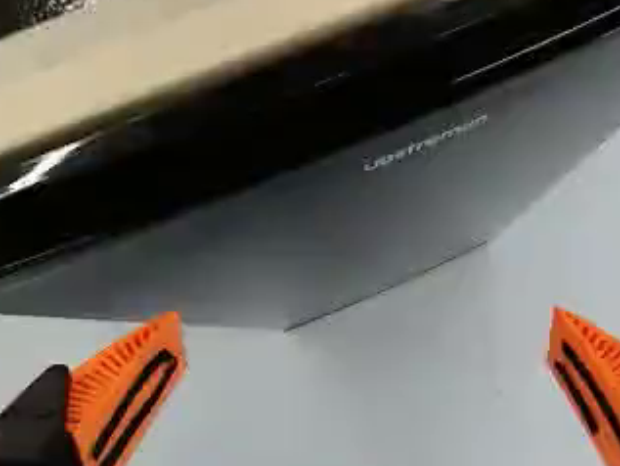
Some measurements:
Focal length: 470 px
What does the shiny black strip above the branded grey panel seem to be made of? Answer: Glossy plastic or glass
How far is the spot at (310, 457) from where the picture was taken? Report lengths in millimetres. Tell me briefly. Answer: 878 millimetres.
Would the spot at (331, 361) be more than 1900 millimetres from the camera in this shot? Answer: No.
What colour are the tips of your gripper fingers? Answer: Orange with black
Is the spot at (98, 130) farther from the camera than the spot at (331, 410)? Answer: No.
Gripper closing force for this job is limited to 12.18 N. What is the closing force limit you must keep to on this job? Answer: 12.18 N
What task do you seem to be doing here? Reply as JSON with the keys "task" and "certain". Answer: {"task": "approaching the front of a branded appliance, possibly to open its door", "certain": false}
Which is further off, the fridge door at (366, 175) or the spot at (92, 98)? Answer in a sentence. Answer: The fridge door at (366, 175) is more distant.
